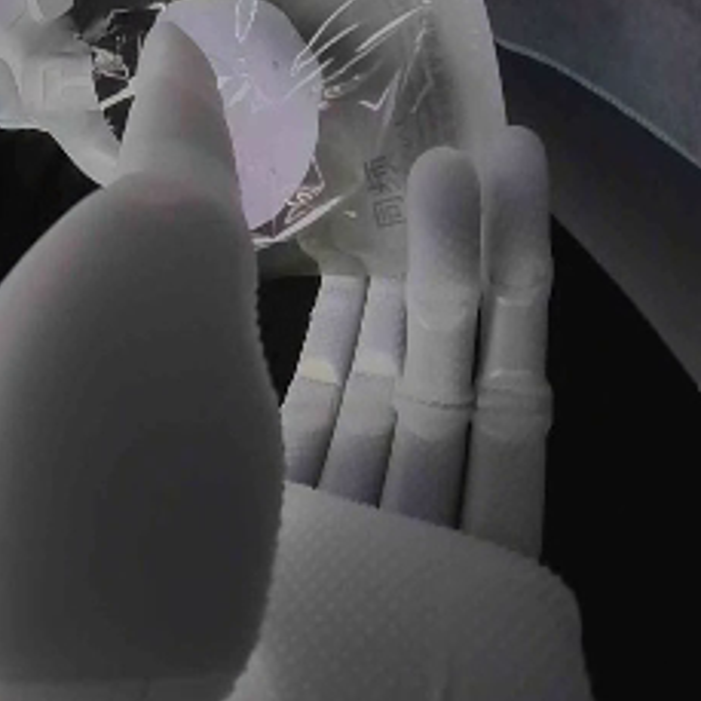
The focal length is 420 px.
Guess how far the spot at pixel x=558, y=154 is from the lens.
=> Approximately 24.7 cm.
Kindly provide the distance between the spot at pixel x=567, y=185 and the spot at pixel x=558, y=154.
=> Approximately 2.1 cm.
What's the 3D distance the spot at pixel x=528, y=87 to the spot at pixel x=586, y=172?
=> Approximately 5.4 cm.
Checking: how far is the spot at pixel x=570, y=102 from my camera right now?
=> Approximately 20.0 cm.
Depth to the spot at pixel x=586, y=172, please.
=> Approximately 23.0 cm.
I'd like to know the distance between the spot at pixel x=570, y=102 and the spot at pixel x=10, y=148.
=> Approximately 138.8 cm.
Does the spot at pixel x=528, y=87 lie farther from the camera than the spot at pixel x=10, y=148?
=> No.
